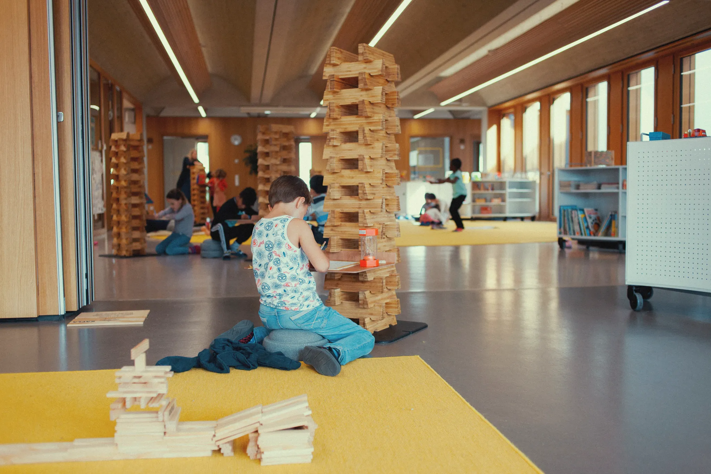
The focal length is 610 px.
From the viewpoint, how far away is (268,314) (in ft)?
11.5

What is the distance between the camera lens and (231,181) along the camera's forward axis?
23.8m

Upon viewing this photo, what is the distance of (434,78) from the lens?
739 inches

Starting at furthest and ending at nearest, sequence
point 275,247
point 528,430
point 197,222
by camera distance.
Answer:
point 197,222 → point 275,247 → point 528,430

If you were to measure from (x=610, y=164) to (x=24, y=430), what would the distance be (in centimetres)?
933

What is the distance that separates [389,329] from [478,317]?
2.73 feet

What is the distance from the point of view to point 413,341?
3984mm

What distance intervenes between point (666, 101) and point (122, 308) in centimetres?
1231

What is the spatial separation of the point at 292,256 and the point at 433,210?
1317cm

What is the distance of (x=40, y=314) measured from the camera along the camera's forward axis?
4645 millimetres

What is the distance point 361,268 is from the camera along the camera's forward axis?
11.8 feet

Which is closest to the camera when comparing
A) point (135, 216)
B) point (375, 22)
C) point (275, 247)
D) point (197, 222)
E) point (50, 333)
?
point (275, 247)

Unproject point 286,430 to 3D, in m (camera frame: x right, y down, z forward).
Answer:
(-0.25, 0.70, 2.18)

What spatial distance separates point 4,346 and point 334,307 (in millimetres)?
2134

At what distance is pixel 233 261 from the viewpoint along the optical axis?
8758 millimetres

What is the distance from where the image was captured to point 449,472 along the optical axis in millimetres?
2051

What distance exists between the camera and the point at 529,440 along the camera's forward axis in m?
2.34

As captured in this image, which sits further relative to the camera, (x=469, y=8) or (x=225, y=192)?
(x=225, y=192)

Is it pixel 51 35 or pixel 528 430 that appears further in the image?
pixel 51 35

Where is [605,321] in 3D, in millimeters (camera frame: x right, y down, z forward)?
(1861, 628, 4508)

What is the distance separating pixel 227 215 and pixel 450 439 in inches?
297

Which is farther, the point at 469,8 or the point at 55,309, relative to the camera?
the point at 469,8

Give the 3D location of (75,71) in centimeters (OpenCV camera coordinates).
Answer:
(-226, -134, 490)
